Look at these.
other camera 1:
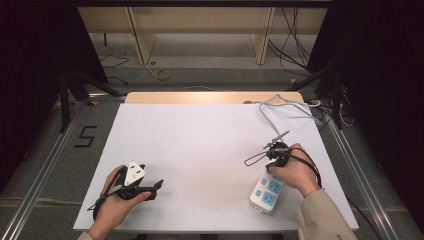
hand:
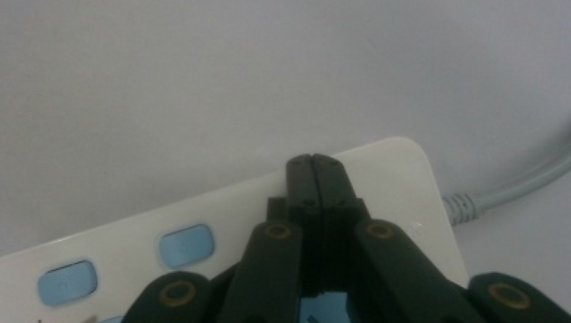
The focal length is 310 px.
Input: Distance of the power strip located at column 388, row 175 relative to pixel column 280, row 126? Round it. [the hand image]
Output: 5 centimeters
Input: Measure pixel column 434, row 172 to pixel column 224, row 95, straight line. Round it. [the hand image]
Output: 10 centimeters
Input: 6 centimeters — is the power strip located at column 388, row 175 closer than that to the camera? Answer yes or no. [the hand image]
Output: no
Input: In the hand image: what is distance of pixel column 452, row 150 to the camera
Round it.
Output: 15 centimeters
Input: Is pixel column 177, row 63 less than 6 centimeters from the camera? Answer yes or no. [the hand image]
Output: no
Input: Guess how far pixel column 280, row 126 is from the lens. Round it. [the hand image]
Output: 14 centimeters
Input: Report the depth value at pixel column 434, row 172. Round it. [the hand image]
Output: 14 centimeters
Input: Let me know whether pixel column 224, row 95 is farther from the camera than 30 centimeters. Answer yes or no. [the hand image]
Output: no
